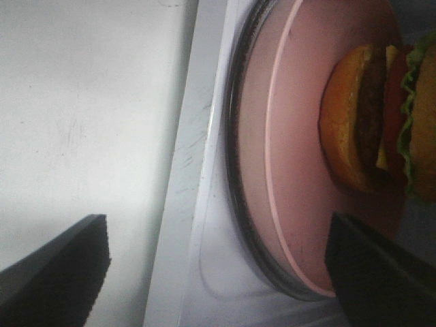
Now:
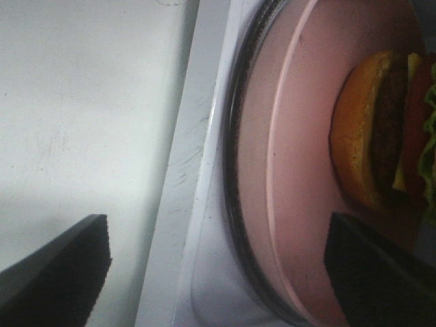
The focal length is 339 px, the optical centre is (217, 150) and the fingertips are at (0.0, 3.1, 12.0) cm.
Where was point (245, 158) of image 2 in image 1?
[245, 138]
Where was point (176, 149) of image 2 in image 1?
[181, 135]
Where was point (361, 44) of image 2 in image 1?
[345, 39]
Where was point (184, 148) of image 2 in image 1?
[190, 133]
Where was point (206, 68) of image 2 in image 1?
[207, 61]
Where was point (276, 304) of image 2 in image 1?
[276, 276]
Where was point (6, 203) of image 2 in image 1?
[33, 185]
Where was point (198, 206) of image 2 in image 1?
[204, 184]
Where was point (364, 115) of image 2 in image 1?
[348, 102]
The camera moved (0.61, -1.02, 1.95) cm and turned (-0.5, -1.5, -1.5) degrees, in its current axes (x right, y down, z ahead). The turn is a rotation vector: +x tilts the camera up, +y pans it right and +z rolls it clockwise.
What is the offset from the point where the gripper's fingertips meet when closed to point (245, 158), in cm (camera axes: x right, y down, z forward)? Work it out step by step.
Same point in image 1: (245, 138)
Lens distortion: small
Corrected for the turn = (245, 138) rotated by (0.5, 1.5, 1.5) degrees = (254, 136)
Shift in y = 136 - 158 = -22 px
Pixels from centre = 136 - 150 = -14 px
Depth = (focal length * move down - pixels from centre * move ahead) / shift = (339 * (-1.02) - (-14) * 1.95) / (-22) = (-345.78 - (-27.3)) / (-22) = -318.48 / (-22) = 14.5 cm
Right of the camera = (x - centre x) * depth / focal length = (245 - 217) * 14.5 / 339 = 1.2 cm
Down from the camera = (y - centre y) * depth / focal length = (158 - 150) * 14.5 / 339 = 0.3 cm
Offset = (right, down, depth) - fingertips = (1.2, 0.3, 14.5) - (0.0, 3.1, 12.0) = (1.2, -2.8, 2.5) cm
Is that point where the fingertips would close? no
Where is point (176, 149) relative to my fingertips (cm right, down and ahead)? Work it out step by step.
Same point in image 1: (181, 135)
Lens distortion: small
Corrected for the turn = (181, 135) rotated by (0.5, 1.5, 1.5) degrees = (190, 131)
Shift in y = 131 - 149 = -18 px
Pixels from centre = 131 - 150 = -19 px
Depth = (focal length * move down - pixels from centre * move ahead) / shift = (339 * (-1.02) - (-19) * 1.95) / (-18) = (-345.78 - (-37.05)) / (-18) = -308.73 / (-18) = 17.2 cm
Right of the camera = (x - centre x) * depth / focal length = (176 - 217) * 17.2 / 339 = -2.1 cm
Down from the camera = (y - centre y) * depth / focal length = (149 - 150) * 17.2 / 339 = -0.1 cm
Offset = (right, down, depth) - fingertips = (-2.1, -0.1, 17.2) - (0.0, 3.1, 12.0) = (-2.1, -3.2, 5.2) cm
Is that point where the fingertips would close? no
